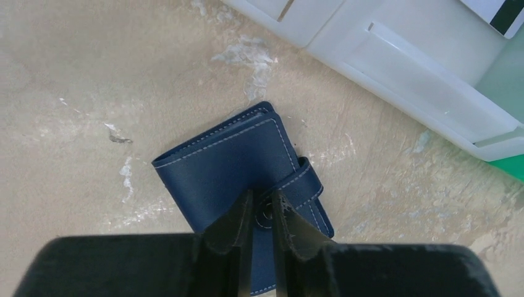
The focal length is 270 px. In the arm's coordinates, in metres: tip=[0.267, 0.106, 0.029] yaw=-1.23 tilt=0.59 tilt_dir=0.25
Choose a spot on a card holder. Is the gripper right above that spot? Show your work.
Card holder: pixel (222, 161)
Spot straight below the gripper: (261, 185)
Error right in the picture ≈ -0.022 m
Error up in the picture ≈ 0.021 m
Picture right, in the arm's axes = (cos(yaw), sin(yaw)) = (cos(-1.23), sin(-1.23)) = (0.334, -0.942)
Picture up, in the arm's axes = (-sin(yaw), cos(yaw)) = (0.942, 0.334)
Move = error right * picture right + error up * picture up = -0.022 * (0.334, -0.942) + 0.021 * (0.942, 0.334) = (0.012, 0.028) m
Target = tip + move = (0.267, 0.106) + (0.012, 0.028) = (0.279, 0.134) m
Distance to move = sqrt(0.012^2 + 0.028^2) = 0.030 m
Lined up (within 0.02 m)? 0.030 >= 0.02, so no
